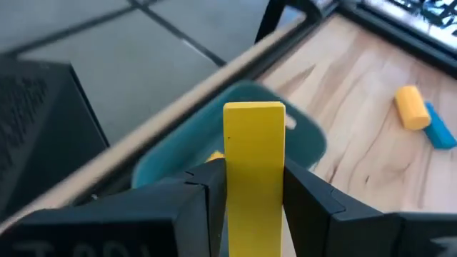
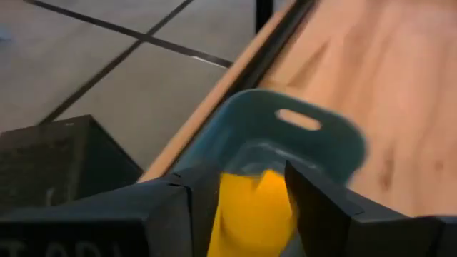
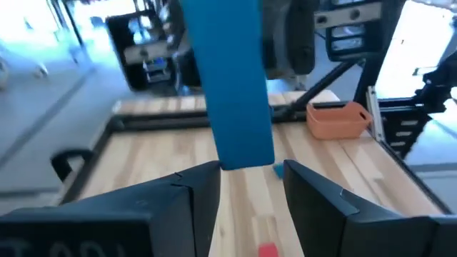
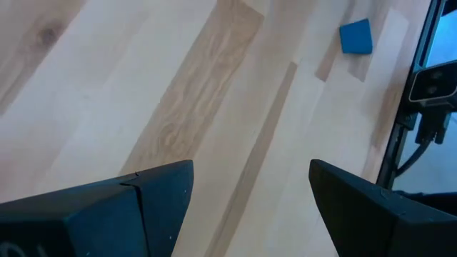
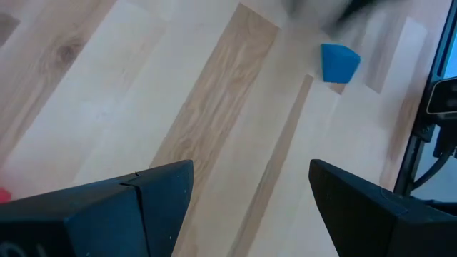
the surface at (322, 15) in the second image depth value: 33.8 cm
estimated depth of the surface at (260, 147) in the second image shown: 21.4 cm
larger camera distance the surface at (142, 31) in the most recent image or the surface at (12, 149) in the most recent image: the surface at (142, 31) in the most recent image
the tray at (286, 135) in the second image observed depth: 19.9 cm
